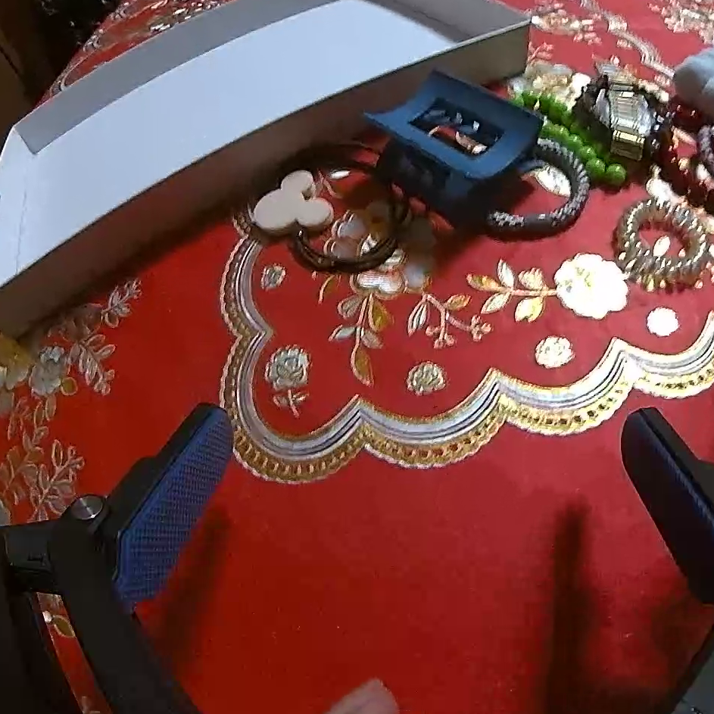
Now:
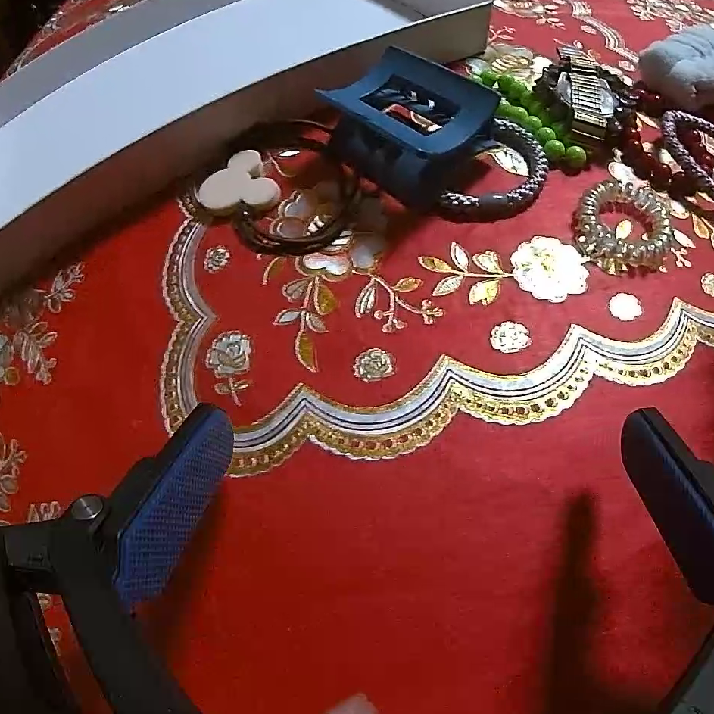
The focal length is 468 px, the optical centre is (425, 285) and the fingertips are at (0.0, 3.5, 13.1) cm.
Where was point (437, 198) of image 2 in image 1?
[484, 218]
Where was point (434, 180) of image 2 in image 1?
[481, 201]
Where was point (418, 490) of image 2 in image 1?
[462, 496]
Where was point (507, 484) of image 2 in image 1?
[546, 490]
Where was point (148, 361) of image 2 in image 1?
[207, 374]
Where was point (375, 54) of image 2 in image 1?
[420, 78]
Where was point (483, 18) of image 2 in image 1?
[522, 37]
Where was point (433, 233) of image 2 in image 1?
[481, 252]
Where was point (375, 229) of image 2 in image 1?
[426, 249]
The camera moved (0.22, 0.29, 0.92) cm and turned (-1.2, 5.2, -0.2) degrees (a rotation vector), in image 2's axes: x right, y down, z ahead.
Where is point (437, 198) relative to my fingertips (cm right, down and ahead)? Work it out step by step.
In image 1: (484, 218)
Lens distortion: small
Without the rotation = (484, 218) rotated by (1.2, -5.2, 0.2) degrees = (442, 209)
Disparity in y = 209 - 198 = 11 px
Pixels from centre = 209 - 285 = -76 px
Depth = (focal length × move down - pixels from centre × move ahead) / disparity = (468 × 0.29 - (-76) × 0.92) / 11 = (135.72 - (-69.92)) / 11 = 205.64 / 11 = 18.7 cm
Right of the camera = (x - centre x) × depth / focal length = (437 - 425) × 18.7 / 468 = 0.5 cm
Down from the camera = (y - centre y) × depth / focal length = (198 - 285) × 18.7 / 468 = -3.5 cm
Offset = (right, down, depth) - fingertips = (0.5, -3.5, 18.7) - (0.0, 3.5, 13.1) = (0.5, -7.0, 5.6) cm
Between the fingers? no
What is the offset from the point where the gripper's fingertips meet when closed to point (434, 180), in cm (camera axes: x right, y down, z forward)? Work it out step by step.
In image 1: (481, 201)
Lens distortion: small
Without the rotation = (481, 201) rotated by (1.2, -5.2, 0.2) degrees = (439, 192)
Disparity in y = 192 - 180 = 12 px
Pixels from centre = 192 - 285 = -93 px
Depth = (focal length × move down - pixels from centre × move ahead) / disparity = (468 × 0.29 - (-93) × 0.92) / 12 = (135.72 - (-85.56)) / 12 = 221.28 / 12 = 18.4 cm
Right of the camera = (x - centre x) × depth / focal length = (434 - 425) × 18.4 / 468 = 0.4 cm
Down from the camera = (y - centre y) × depth / focal length = (180 - 285) × 18.4 / 468 = -4.1 cm
Offset = (right, down, depth) - fingertips = (0.4, -4.1, 18.4) - (0.0, 3.5, 13.1) = (0.4, -7.6, 5.3) cm
Between the fingers? no
